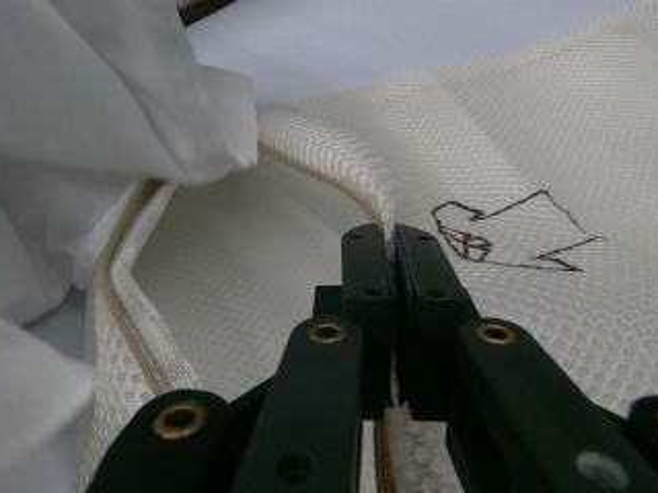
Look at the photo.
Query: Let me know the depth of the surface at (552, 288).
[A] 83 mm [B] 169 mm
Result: [B]
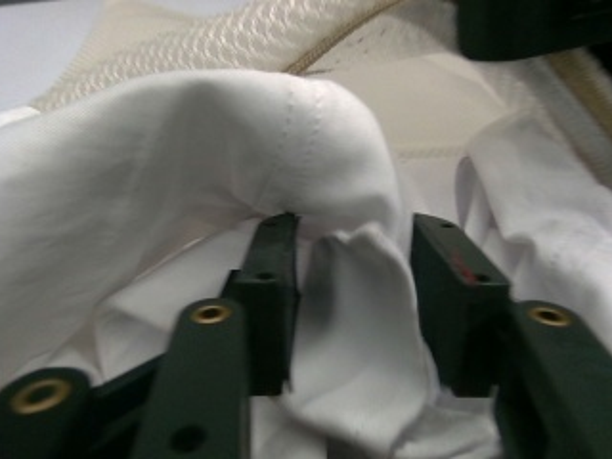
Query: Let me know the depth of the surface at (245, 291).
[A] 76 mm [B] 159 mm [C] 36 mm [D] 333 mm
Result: [A]
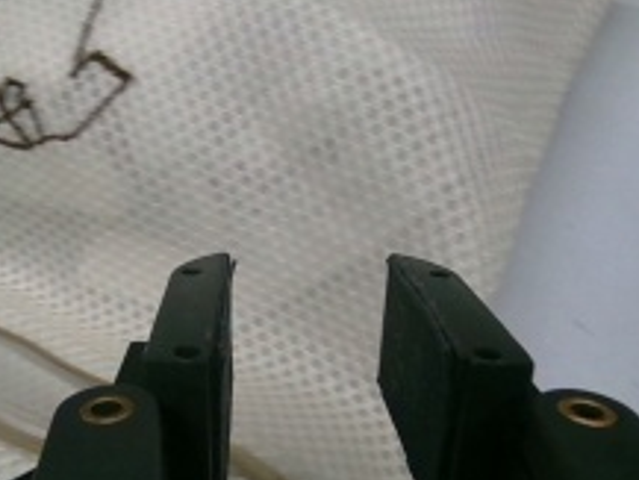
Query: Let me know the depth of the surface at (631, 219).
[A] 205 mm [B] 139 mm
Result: [A]
